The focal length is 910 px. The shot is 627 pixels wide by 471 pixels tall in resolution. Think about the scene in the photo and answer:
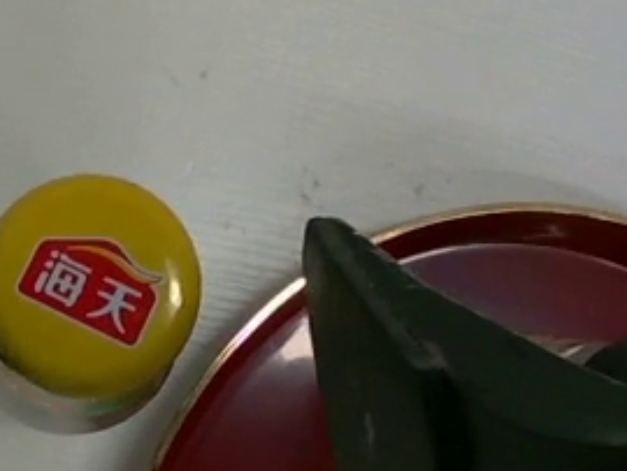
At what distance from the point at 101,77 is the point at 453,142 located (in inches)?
5.44

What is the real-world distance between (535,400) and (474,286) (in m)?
0.272

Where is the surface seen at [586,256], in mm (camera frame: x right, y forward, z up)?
(100, 361, -7)

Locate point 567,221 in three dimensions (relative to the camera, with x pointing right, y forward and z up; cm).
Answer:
(8.9, 34.3, 0.6)

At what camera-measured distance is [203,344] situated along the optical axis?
32.0cm

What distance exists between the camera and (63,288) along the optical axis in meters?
0.127

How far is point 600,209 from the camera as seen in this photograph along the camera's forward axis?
1.122 feet

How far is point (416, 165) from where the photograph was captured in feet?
1.165

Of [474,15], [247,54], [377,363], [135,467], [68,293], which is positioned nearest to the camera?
[377,363]

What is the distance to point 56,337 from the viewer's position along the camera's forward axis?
0.411 ft

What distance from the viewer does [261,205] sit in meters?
0.335

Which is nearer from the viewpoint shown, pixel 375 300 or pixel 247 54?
pixel 375 300

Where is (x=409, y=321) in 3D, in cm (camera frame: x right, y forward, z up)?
(1.0, 10.0, -0.9)

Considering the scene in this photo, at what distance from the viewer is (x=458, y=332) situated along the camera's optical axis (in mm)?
97

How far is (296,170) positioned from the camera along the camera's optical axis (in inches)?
13.43

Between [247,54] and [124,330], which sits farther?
[247,54]

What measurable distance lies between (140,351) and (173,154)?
0.678 feet

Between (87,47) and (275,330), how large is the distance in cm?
12.4

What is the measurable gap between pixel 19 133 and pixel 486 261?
0.580 ft

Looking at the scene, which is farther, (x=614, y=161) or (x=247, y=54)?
(x=614, y=161)

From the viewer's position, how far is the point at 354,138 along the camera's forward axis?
1.147 feet

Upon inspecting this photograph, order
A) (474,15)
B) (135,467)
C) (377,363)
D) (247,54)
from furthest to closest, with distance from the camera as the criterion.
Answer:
(474,15) > (247,54) > (135,467) > (377,363)
